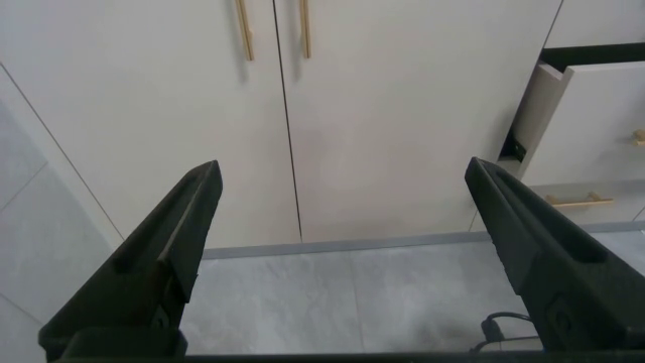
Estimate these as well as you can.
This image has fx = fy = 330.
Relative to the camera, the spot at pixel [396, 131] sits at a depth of 571 millimeters.
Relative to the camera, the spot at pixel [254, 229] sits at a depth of 705 millimeters.
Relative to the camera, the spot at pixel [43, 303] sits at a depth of 528 millimeters.
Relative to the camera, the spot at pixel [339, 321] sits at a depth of 731 millimeters.
